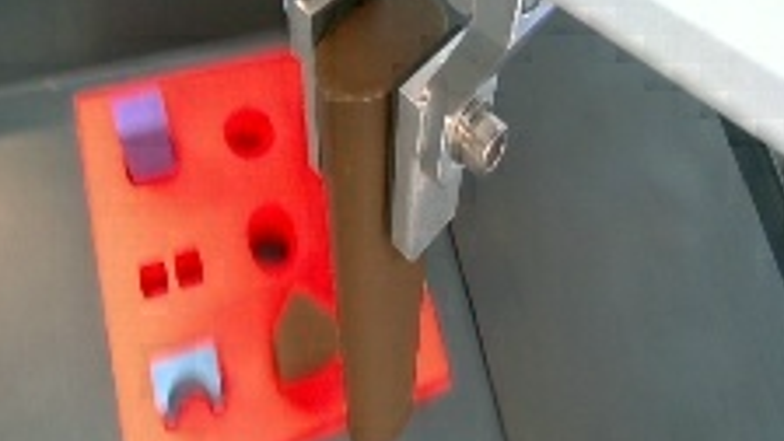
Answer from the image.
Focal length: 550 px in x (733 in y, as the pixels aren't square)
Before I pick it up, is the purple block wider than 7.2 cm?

no

